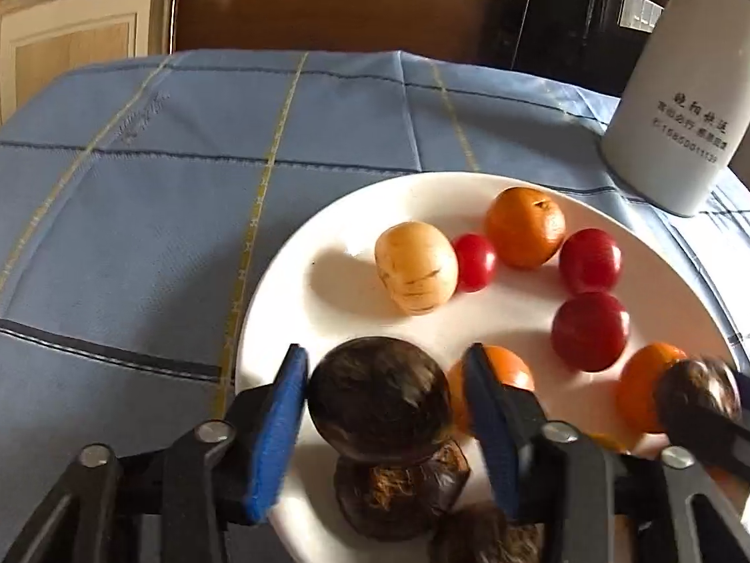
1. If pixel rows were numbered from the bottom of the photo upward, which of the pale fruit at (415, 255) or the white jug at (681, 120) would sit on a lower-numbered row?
the pale fruit
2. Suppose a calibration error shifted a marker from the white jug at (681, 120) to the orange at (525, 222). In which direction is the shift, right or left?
left
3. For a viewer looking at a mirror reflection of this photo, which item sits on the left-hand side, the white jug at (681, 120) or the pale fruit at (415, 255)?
the white jug
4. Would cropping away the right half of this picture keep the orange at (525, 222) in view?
no
